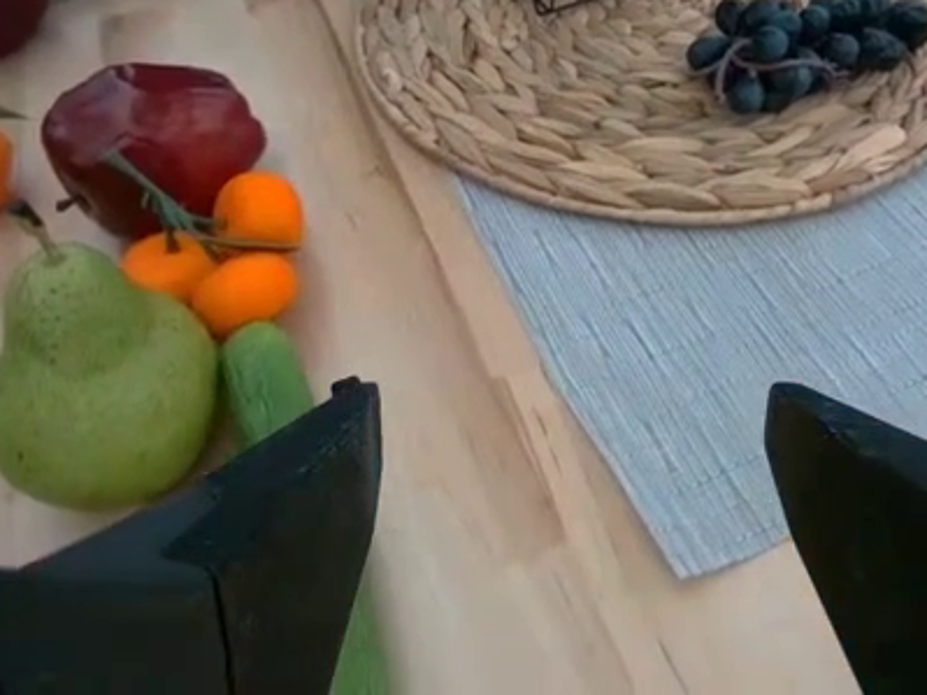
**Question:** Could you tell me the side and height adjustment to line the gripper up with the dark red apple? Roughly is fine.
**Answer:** 162 mm to the left and 6 mm up

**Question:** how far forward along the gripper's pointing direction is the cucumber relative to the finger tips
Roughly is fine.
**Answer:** 146 mm

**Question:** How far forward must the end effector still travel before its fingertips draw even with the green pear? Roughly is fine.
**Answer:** 116 mm

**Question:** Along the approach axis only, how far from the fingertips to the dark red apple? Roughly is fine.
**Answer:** 224 mm

